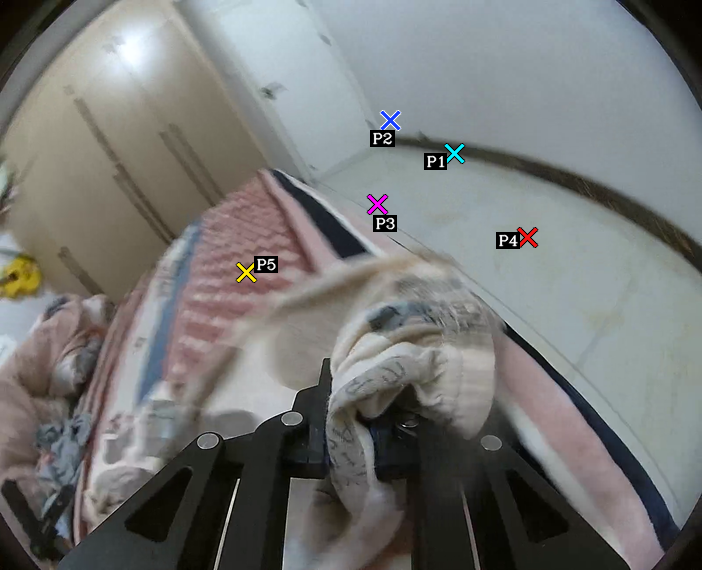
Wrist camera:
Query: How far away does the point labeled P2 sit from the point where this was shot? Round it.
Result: About 194 cm.
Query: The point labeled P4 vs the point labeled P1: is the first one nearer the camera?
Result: Yes.
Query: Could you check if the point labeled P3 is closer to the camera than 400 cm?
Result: Yes.
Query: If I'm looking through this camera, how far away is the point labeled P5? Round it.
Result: About 38 cm.
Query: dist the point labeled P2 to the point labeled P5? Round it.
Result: About 222 cm.
